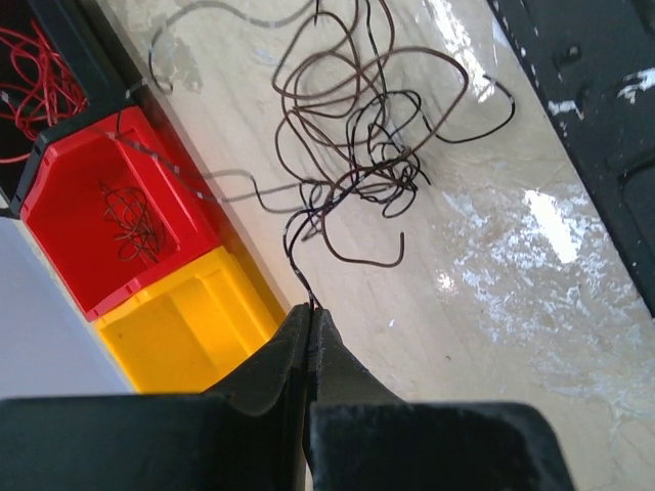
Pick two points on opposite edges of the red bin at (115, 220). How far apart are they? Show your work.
Actual size ≈ 12.0 cm
Edges: (66, 137), (158, 278)
Size in the image = √((158 − 66)² + (278 − 137)²) = 168 px
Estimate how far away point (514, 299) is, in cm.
22.5
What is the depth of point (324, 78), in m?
0.232
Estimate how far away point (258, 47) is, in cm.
24.7
